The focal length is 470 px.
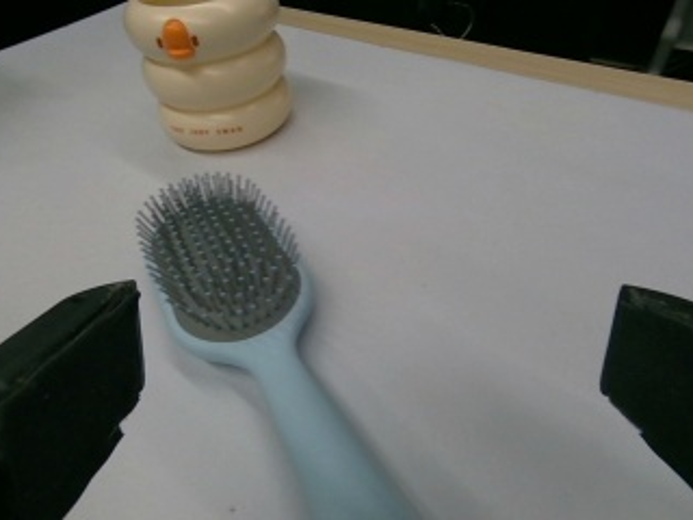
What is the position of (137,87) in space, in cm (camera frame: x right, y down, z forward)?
(-19.7, -16.2, 43.2)

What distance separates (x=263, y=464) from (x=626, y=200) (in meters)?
0.25

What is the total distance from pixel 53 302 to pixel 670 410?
0.906 feet

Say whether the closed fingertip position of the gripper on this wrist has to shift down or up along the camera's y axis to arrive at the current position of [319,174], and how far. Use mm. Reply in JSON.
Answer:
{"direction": "up", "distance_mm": 64}

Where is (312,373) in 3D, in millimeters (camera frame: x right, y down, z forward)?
(-15, 51, 212)

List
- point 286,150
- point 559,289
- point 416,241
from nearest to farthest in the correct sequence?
point 559,289 → point 416,241 → point 286,150

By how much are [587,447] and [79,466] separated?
17.9 centimetres

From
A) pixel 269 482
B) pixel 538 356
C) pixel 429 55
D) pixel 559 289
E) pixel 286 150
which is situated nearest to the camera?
pixel 269 482

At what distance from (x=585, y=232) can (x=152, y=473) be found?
244mm

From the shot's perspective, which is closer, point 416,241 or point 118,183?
point 416,241

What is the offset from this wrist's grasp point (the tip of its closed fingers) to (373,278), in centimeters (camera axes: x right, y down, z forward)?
(1.1, 0.3, 13.7)

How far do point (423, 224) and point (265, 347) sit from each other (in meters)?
0.12

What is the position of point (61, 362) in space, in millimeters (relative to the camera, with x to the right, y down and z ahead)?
(-39, 14, 63)

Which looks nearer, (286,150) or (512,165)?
(512,165)

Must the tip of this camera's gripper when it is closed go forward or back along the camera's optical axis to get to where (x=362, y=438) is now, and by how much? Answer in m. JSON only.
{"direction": "forward", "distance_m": 0.077}

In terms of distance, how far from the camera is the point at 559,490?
172 mm

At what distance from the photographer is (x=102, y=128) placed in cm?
38.2

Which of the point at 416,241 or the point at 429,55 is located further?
the point at 429,55

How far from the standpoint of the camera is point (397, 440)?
18.8 cm

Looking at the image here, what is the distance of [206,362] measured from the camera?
219mm

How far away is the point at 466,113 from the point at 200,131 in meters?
0.20

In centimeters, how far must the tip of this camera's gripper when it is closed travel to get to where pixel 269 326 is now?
10.5

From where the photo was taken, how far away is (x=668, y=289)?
231mm

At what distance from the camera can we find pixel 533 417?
7.57 inches

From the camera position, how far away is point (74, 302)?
0.250 ft

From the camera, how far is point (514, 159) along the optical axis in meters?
0.32

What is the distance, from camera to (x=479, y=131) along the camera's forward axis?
0.34 m
